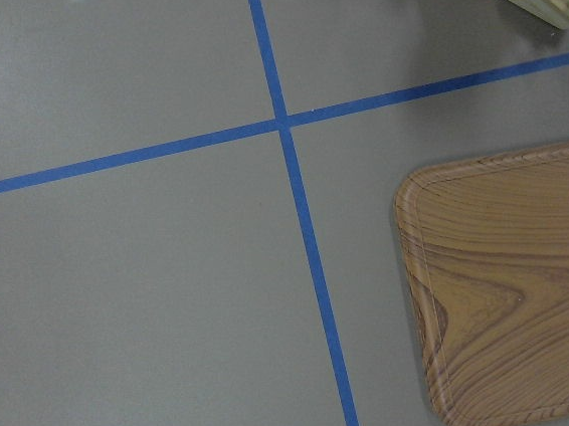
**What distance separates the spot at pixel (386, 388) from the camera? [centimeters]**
38.9 centimeters

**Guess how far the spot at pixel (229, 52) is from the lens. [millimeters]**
398 millimeters

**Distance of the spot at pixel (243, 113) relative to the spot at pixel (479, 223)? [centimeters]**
21.6 centimeters

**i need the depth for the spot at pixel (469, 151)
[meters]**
0.394 meters

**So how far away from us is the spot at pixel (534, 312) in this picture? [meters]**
0.378 meters

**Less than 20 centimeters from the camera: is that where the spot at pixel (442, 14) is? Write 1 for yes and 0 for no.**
0

